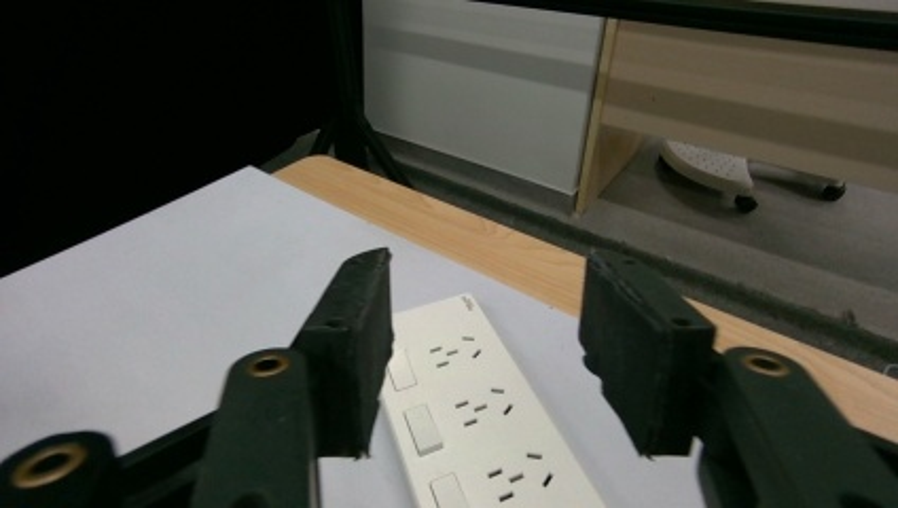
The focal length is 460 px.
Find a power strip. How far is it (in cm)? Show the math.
Pixel: (488, 458)
Endpoints: (405, 468), (529, 391)
Apparent size = √((529 - 405)² + (468 - 391)²) = 146 px
Actual size ≈ 8.4 cm
Distance = focal length · actual size / apparent size = 460 · 8.4 / 146 = 26.5 cm
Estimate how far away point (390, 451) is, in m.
0.272
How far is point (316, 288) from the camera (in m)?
0.384
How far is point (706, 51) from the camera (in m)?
1.119
